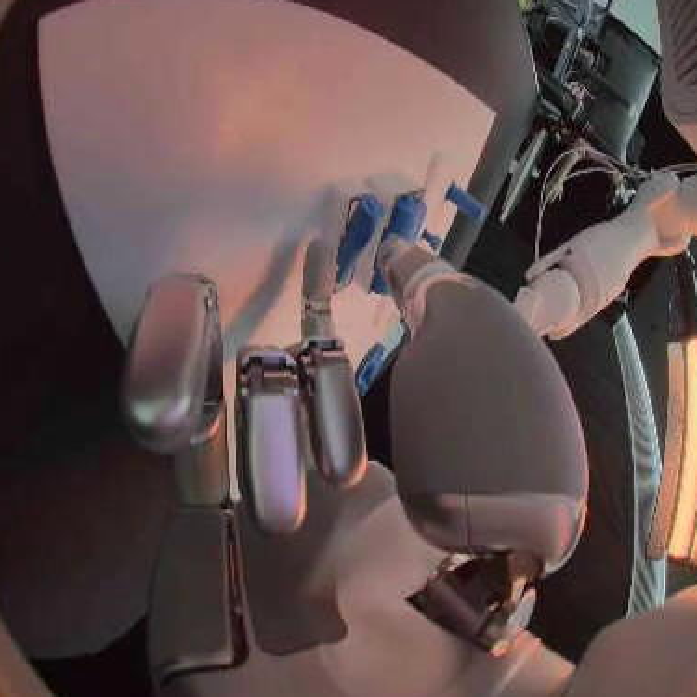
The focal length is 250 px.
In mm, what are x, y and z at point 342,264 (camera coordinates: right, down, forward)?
(-3, -40, 145)

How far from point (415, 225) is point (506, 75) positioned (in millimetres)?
258

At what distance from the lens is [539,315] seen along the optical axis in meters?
0.301

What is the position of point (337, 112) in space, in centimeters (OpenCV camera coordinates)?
(-0.6, -8.7, 9.4)

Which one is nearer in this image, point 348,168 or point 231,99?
point 231,99

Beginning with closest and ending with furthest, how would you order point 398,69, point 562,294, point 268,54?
point 268,54 → point 398,69 → point 562,294

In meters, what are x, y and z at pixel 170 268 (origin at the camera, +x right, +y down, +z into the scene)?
(-0.069, -0.023, 0.080)

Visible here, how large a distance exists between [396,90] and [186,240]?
126mm

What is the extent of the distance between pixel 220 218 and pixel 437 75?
0.159 meters

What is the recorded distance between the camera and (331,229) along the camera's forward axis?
13.9 cm

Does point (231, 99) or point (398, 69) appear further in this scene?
point (398, 69)

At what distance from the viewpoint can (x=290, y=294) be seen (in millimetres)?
149

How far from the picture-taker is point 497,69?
17.0cm

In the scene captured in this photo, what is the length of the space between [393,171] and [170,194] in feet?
0.451

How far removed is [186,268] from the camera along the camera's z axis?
0.282 feet

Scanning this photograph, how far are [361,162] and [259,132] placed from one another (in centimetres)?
6.7

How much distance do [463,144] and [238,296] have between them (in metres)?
0.250

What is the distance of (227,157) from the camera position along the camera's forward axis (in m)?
0.073

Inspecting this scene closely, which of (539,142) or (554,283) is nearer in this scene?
(554,283)

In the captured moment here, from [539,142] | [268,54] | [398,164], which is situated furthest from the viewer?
[539,142]

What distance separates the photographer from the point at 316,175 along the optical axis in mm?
110

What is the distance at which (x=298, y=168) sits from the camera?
99 mm

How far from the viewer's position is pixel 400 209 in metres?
0.142
